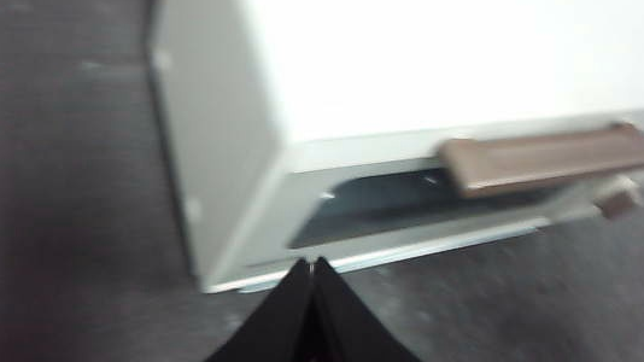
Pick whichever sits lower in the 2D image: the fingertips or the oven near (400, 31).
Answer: the fingertips
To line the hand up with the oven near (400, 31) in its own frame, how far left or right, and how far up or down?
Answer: right: 1.6 inches / up: 1.1 inches
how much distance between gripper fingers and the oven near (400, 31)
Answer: 6.6 inches
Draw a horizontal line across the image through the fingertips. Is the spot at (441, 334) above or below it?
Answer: below
